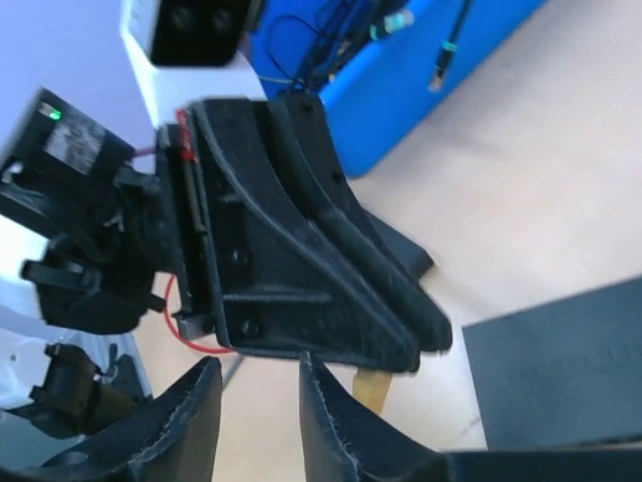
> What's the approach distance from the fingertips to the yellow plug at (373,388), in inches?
0.4 in
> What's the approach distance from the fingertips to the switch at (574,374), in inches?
3.2 in
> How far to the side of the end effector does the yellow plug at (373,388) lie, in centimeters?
right by 4.0 cm
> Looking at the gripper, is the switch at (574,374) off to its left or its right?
right
